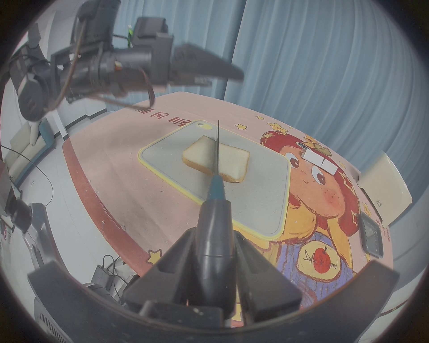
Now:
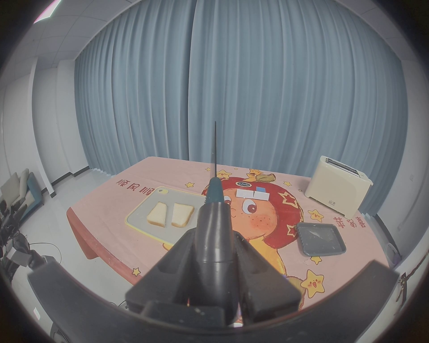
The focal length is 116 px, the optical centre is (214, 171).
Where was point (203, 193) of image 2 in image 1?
[262, 141]
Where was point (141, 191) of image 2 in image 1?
[171, 120]
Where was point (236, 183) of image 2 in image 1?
[297, 143]
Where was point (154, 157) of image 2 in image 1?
[187, 93]
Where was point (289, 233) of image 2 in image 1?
[353, 221]
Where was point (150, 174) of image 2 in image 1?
[183, 106]
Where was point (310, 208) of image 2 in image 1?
[362, 200]
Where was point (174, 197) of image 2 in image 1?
[223, 136]
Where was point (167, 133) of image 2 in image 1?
hidden
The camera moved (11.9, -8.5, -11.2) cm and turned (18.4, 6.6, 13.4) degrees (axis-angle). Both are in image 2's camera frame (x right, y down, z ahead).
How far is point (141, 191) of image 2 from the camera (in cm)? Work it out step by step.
Same point in image 1: (171, 120)
Lens distortion: too large to triangulate
Depth ≈ 40.6 cm
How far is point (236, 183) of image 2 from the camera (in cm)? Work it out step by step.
Same point in image 1: (297, 143)
Lens distortion: too large to triangulate
Depth ≈ 48.3 cm
